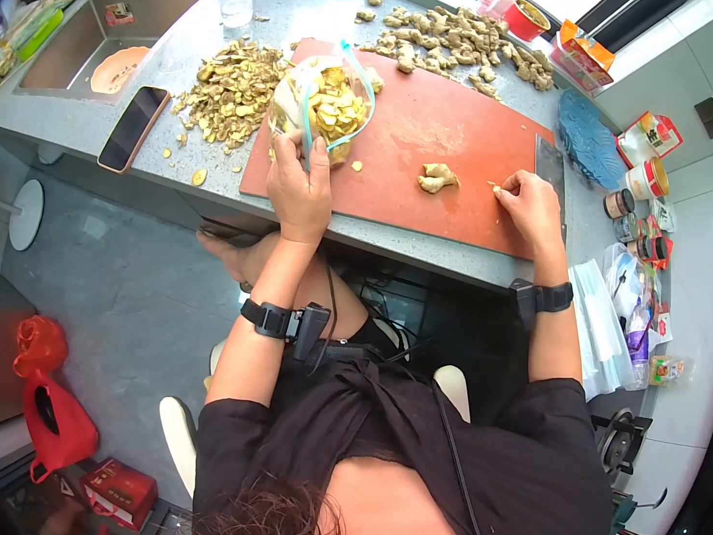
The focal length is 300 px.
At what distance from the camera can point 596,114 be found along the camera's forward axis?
0.522 meters

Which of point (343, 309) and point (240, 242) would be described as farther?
point (240, 242)

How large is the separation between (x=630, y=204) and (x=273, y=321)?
746 mm

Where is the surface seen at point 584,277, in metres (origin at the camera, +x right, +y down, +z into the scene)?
(0.433, 0.026, 0.448)

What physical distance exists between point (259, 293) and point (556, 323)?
1.215 ft

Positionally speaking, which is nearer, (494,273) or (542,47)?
(494,273)

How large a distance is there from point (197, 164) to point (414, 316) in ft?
3.258

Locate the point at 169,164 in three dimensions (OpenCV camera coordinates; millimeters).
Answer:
(-266, -138, 339)

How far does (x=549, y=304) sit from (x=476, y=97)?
38.2cm

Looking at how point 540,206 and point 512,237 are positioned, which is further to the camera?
point 512,237

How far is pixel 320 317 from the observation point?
0.342m

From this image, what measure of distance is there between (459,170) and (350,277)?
0.762m

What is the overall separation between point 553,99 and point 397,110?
0.466 meters

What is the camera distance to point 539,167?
452 mm

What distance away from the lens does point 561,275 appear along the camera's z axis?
1.041 ft

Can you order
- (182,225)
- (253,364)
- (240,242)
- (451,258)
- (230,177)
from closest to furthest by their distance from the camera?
(253,364) → (230,177) → (451,258) → (240,242) → (182,225)

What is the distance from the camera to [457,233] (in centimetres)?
40.1

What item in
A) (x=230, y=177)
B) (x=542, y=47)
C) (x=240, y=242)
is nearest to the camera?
(x=230, y=177)

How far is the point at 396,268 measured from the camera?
3.519ft

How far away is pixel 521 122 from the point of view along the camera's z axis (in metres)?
0.465

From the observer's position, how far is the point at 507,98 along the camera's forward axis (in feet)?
1.588

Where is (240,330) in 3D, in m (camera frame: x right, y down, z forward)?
(-0.131, 0.072, 0.314)

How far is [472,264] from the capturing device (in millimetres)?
413
